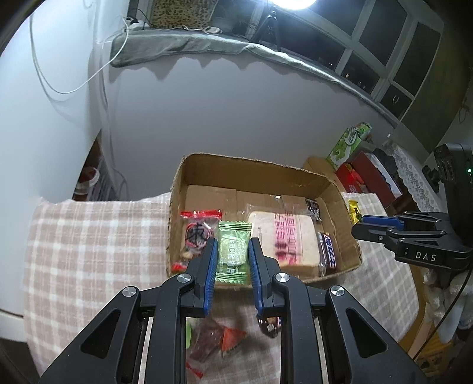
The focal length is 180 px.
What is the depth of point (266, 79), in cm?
51.8
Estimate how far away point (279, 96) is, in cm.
58.2
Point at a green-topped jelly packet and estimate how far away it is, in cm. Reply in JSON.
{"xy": [233, 234], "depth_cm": 12.0}
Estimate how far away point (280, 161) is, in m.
0.880
